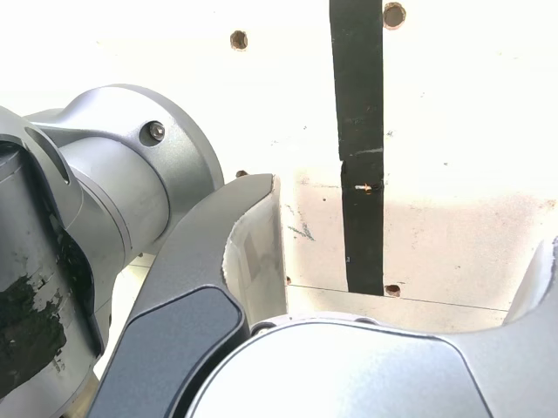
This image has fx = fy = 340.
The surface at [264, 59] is 0.0 cm above the tabletop.
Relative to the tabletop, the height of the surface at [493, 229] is 0.0 cm.
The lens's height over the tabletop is 15.3 cm.
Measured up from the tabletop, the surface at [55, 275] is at 9.0 cm.
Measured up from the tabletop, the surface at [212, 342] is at 11.7 cm.
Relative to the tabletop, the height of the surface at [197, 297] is 10.8 cm.
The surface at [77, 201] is 7.1 cm above the tabletop.
